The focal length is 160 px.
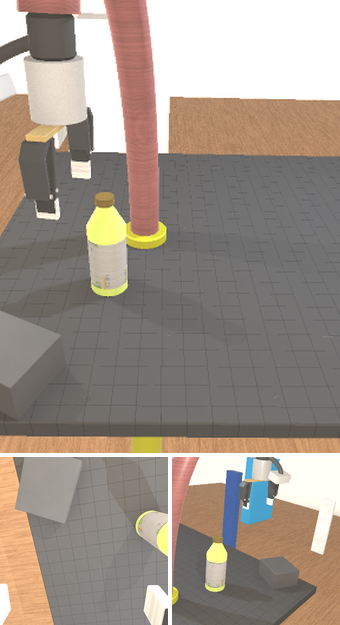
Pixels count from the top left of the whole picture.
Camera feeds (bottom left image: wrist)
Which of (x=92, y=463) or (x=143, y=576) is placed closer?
(x=92, y=463)

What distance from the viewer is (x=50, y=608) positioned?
1.408 feet

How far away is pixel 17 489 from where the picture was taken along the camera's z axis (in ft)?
3.762

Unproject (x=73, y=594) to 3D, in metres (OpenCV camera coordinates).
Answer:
(-0.029, 0.140, 0.416)

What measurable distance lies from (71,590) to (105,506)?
0.231 m

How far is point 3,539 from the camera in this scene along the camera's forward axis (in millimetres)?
1258

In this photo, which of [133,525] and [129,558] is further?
[129,558]

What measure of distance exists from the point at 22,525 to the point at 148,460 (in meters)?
1.094

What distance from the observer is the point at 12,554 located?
51.16 inches

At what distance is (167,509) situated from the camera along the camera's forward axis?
1.165 feet

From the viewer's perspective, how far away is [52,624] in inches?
59.95

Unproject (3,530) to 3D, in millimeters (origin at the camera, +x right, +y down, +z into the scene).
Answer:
(-656, -89, 1235)

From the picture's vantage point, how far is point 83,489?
0.339m

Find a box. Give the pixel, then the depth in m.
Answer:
(48, 486), 0.279 m

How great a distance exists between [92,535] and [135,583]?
166mm

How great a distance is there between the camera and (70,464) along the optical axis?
0.269 metres

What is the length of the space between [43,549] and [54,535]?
47 millimetres

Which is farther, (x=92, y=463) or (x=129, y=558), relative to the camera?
(x=129, y=558)

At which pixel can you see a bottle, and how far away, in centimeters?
(164, 533), 24.7 centimeters
